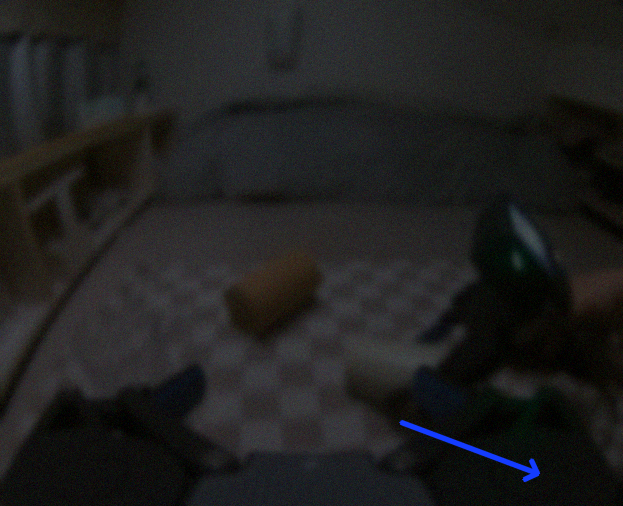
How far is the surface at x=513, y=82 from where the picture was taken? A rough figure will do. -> 127 cm from the camera.
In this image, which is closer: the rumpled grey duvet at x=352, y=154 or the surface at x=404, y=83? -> Going with the rumpled grey duvet at x=352, y=154.
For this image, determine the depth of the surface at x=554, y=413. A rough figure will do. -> 6 cm or so.
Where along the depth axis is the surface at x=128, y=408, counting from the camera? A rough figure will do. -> It's about 7 cm away.
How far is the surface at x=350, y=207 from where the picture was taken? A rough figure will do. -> The camera is 104 cm from the surface at x=350, y=207.
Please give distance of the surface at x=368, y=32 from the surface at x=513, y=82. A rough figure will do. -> 85 cm
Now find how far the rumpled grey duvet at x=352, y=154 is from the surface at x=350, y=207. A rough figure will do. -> That's roughly 20 cm.
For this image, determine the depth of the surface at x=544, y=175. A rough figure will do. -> The depth is 115 cm.
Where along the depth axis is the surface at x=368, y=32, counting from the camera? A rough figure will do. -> About 116 cm.
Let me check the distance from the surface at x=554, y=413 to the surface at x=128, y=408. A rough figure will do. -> It comes to 12 cm.
